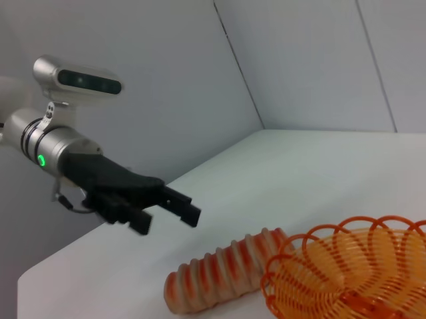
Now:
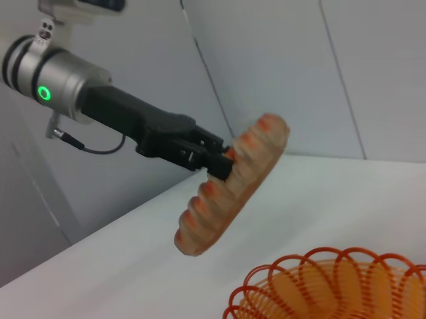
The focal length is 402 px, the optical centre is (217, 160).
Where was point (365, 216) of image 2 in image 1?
[397, 188]
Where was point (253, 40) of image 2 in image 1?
[278, 15]
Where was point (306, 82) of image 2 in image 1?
[333, 56]
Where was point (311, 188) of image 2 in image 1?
[340, 162]
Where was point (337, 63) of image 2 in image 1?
[366, 35]
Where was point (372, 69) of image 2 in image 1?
[402, 40]
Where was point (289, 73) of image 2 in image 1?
[316, 47]
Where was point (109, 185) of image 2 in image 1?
[137, 165]
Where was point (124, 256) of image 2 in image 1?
[156, 231]
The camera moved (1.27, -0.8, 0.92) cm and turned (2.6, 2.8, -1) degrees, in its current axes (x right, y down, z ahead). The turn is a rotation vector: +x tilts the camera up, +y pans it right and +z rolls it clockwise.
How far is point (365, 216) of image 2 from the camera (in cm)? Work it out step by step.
Match in image 1: (397, 188)
Lens distortion: small
Corrected for the turn = (397, 188) rotated by (-2.6, -2.8, 1) degrees = (374, 209)
Parallax in x = 374 - 365 = 9 px, too small to triangulate
Depth ≈ 48.3 cm
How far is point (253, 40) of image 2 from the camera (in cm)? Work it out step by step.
Match in image 1: (278, 15)
Lens distortion: small
Corrected for the turn = (278, 15) rotated by (-2.6, -2.8, 1) degrees = (260, 37)
Parallax in x = 260 - 253 = 7 px, too small to triangulate
Depth ≈ 77.3 cm
